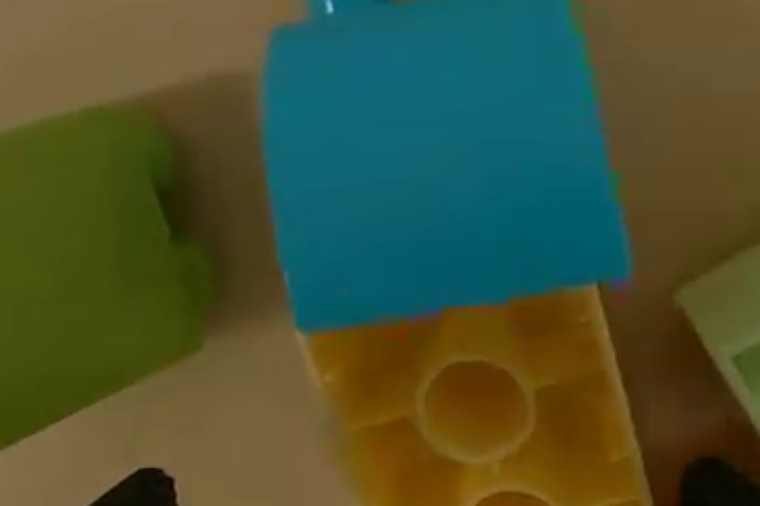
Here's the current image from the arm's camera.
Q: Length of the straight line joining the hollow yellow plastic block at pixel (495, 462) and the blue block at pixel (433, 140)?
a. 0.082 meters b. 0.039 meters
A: b
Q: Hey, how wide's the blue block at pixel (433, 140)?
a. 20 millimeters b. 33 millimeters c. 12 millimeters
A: b
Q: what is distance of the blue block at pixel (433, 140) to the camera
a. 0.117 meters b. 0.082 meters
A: b
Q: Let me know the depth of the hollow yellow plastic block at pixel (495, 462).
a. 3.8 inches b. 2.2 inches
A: a
